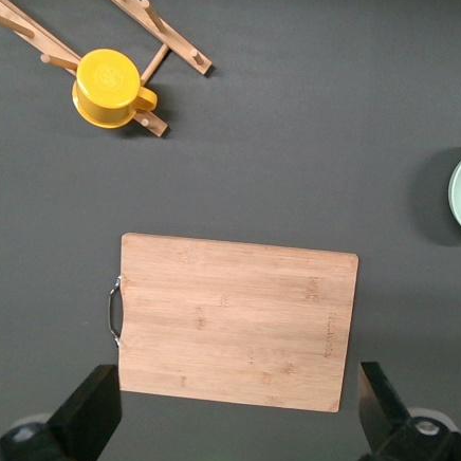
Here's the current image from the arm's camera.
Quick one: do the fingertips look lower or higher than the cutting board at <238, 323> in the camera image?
Lower
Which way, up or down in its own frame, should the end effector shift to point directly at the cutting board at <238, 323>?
Down
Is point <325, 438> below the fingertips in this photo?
Yes
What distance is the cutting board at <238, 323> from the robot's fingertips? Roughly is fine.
Around 43 centimeters
